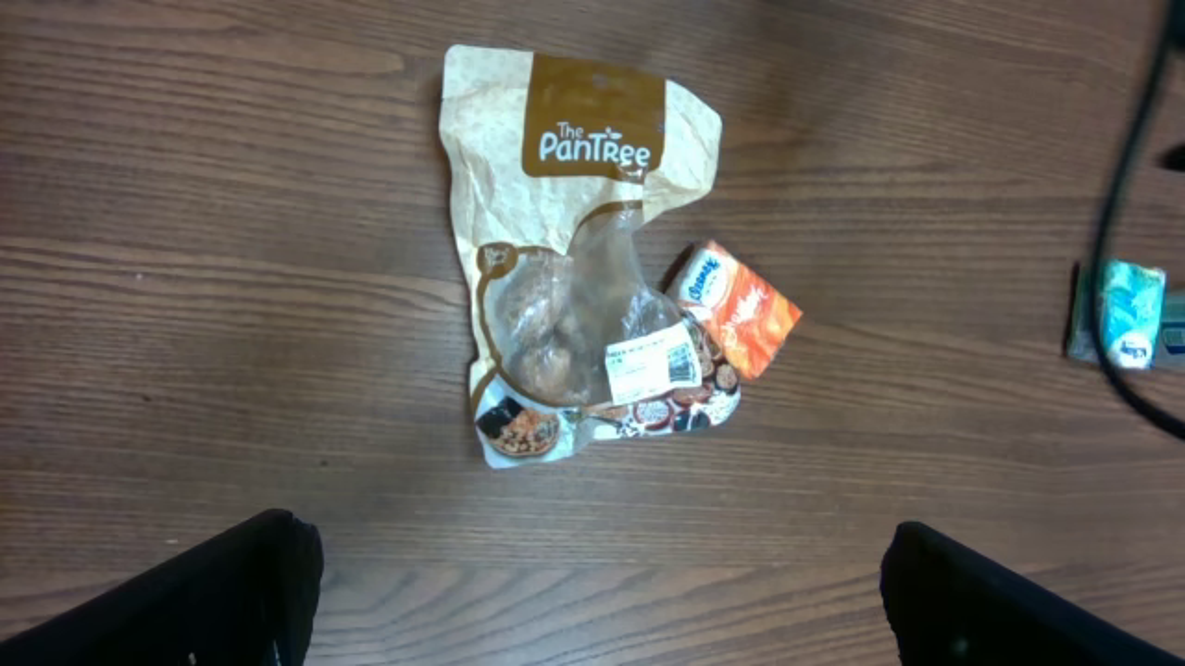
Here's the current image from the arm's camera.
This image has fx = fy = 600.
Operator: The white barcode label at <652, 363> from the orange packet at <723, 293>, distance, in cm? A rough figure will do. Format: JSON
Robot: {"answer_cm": 7}
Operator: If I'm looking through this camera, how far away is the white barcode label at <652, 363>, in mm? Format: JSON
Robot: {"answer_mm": 308}
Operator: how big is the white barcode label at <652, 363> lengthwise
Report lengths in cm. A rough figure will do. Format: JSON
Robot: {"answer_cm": 5}
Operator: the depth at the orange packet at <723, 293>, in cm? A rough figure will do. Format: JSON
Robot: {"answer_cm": 35}
